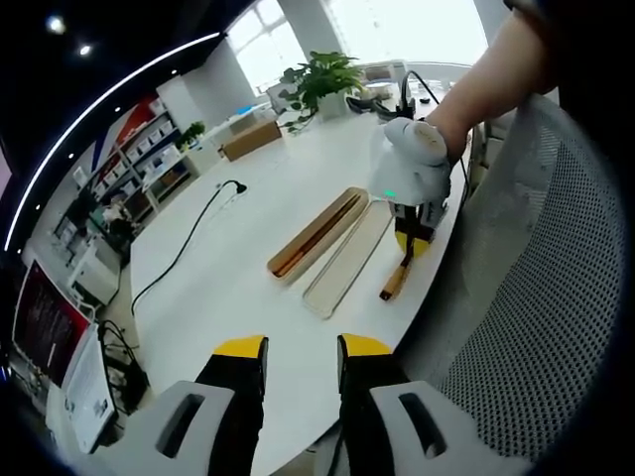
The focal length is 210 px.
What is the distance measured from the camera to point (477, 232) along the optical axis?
240 millimetres

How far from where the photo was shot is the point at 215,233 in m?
0.54

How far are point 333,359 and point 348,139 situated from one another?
0.66 metres

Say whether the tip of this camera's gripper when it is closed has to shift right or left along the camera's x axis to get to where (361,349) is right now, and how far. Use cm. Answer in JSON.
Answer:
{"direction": "right", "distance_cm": 2.7}

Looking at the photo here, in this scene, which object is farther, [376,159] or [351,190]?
[351,190]

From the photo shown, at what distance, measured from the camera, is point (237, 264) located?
1.376 feet

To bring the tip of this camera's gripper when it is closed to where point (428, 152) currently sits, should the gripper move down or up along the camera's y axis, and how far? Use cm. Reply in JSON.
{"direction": "up", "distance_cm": 11.1}

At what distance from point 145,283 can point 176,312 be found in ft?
0.90

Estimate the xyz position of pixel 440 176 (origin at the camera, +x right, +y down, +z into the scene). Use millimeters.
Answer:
(101, -49, 134)

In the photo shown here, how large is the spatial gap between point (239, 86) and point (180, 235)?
4.91 m

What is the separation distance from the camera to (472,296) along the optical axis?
0.20 metres

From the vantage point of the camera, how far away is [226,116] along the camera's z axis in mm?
4426

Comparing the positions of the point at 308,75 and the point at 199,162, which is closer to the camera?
the point at 308,75

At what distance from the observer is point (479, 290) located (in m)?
0.19

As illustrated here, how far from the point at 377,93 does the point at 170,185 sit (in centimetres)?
497.6

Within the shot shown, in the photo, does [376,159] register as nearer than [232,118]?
Yes

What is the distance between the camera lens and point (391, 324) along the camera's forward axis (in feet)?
0.78

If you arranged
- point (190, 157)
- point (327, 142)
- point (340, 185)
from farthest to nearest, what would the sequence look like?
point (190, 157)
point (327, 142)
point (340, 185)

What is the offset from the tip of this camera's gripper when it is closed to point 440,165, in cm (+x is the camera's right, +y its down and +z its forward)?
(10.0, -10.6, 0.2)

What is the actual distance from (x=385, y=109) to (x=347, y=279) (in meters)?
0.71

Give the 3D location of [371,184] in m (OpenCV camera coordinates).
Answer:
(0.055, -0.048, 0.176)

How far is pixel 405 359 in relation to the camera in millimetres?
205

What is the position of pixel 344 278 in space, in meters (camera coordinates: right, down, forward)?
(0.054, 0.058, 0.311)

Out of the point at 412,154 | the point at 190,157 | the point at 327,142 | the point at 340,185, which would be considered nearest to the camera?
the point at 412,154

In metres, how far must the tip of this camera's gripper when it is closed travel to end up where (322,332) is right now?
0.16

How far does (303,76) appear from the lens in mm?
792

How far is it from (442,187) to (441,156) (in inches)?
1.56
